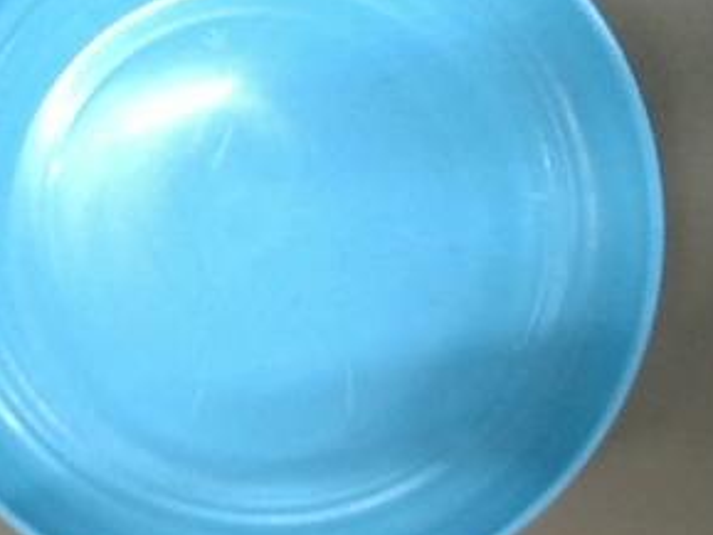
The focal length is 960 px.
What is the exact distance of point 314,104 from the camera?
0.829 feet

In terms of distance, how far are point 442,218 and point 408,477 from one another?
7.3 cm

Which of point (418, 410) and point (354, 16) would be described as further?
point (418, 410)

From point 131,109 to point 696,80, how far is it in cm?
14.6

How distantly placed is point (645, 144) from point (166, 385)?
0.140 meters

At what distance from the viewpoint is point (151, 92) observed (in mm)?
251

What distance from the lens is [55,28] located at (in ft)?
0.800

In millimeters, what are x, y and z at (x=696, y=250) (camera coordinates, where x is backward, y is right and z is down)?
(-265, 89, -4)

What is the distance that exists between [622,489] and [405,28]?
14.2cm

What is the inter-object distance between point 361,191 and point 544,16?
0.062 m

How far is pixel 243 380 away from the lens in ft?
0.877

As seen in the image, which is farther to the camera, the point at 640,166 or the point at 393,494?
the point at 393,494

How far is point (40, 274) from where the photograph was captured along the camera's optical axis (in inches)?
10.26

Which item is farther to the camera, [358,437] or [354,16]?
[358,437]

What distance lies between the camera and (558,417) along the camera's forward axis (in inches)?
10.01

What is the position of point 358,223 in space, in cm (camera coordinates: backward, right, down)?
(-25.9, 0.0, -1.2)

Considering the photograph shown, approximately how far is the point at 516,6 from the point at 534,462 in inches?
4.53

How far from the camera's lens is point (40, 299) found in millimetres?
262

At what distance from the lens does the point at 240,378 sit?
0.877 feet

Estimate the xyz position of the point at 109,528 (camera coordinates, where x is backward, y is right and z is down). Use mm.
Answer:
(-267, -71, 75)

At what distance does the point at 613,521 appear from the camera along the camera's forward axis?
0.924 ft
